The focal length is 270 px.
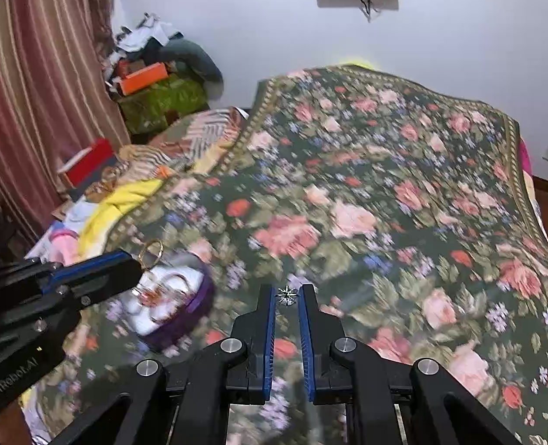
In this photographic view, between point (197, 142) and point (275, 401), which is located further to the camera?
point (197, 142)

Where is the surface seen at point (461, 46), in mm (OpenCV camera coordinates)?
(895, -861, 852)

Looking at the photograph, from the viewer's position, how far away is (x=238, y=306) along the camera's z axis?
24.8 centimetres

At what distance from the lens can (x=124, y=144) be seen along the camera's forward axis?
157.2 cm

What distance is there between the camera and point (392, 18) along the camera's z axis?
0.926m

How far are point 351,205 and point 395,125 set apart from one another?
36.2 centimetres

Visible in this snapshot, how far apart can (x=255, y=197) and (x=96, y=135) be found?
169.0 centimetres

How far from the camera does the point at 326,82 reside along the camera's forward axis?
2.086 feet

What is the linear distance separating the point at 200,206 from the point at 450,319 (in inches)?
12.48

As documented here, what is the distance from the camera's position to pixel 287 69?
4.497ft

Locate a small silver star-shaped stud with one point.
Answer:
(287, 295)

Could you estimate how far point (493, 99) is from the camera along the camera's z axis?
93.6 cm

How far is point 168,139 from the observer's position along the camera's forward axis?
105.6 centimetres

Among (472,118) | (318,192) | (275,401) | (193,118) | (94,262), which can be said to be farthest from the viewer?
(193,118)

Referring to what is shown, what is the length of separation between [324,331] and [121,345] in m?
0.231

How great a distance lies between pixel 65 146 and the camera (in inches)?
50.70

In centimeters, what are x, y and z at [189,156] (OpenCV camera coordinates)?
(-31.3, -24.2, 93.9)

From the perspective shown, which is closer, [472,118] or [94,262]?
[94,262]
